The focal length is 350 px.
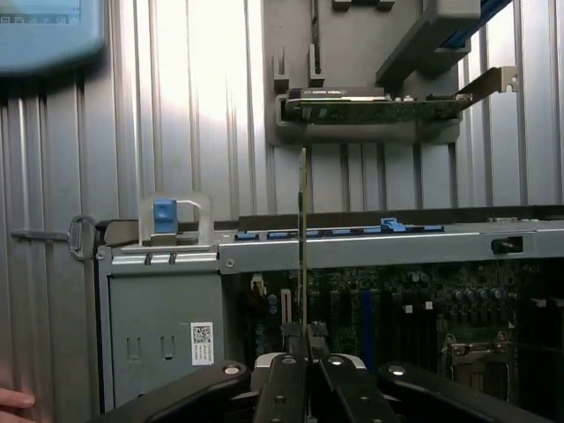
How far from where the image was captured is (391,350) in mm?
353

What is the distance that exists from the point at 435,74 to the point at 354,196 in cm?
15.8

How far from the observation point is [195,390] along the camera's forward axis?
0.09 m

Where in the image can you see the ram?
(304, 237)

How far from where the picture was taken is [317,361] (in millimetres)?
107

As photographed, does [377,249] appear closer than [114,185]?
Yes

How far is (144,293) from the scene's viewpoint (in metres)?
0.20

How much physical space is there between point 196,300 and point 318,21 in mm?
302

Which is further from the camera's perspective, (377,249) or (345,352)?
(345,352)

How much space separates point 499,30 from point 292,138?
261 mm

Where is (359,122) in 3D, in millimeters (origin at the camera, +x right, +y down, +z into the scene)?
(78, -92, 345)

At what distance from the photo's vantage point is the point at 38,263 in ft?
1.18

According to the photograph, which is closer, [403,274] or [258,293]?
[258,293]

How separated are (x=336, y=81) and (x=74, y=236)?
31.9cm

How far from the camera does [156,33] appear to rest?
1.207 ft

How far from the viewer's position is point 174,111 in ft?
1.20

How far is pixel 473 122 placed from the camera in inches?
14.89

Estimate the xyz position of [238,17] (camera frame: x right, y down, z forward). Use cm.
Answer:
(-4.6, -21.4, 37.0)
